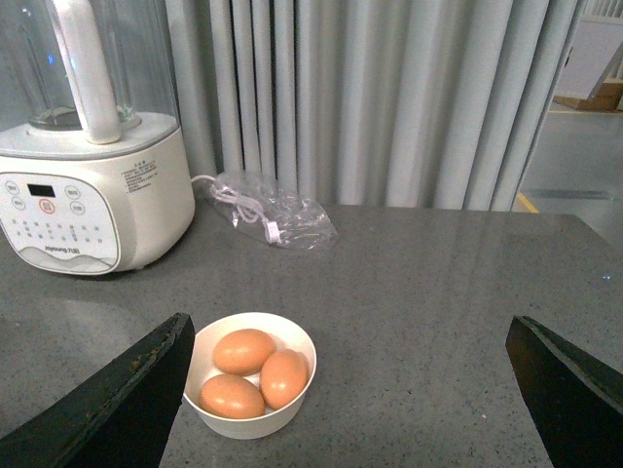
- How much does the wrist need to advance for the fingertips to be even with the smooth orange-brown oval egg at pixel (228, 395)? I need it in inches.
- 5.1 in
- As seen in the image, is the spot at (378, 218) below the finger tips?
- No
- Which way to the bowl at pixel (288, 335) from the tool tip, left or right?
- Left
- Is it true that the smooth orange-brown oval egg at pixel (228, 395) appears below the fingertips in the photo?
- Yes
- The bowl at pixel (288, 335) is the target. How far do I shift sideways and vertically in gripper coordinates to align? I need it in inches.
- Left by 1.2 in; down by 7.9 in
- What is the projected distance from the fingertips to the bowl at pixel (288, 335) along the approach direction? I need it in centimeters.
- 20.4 cm
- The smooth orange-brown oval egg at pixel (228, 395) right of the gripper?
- No
